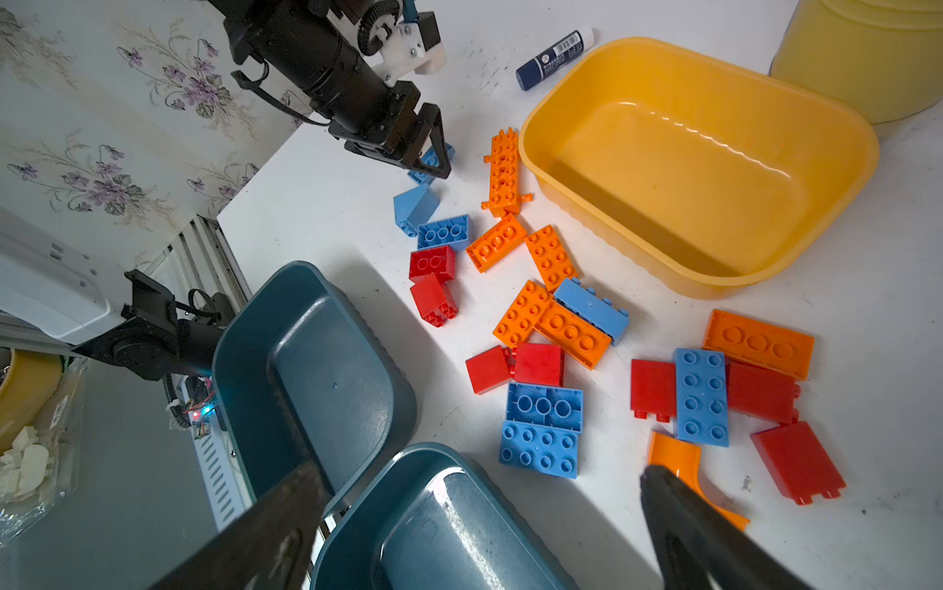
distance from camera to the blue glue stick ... 404 millimeters
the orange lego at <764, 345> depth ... 248 millimeters
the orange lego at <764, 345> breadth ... 32 millimeters
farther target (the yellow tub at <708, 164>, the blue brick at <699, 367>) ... the yellow tub
